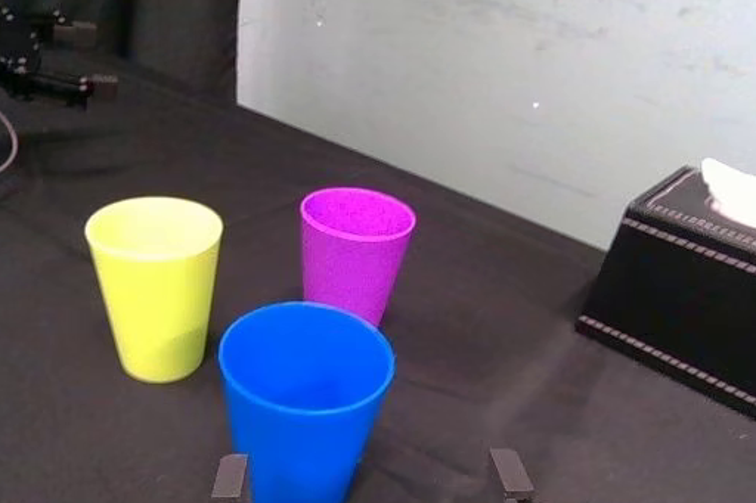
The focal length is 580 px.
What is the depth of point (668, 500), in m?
0.280
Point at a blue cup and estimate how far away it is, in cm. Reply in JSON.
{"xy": [307, 370], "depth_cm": 25.2}
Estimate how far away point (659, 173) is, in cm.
68.5
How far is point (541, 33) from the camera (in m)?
0.725
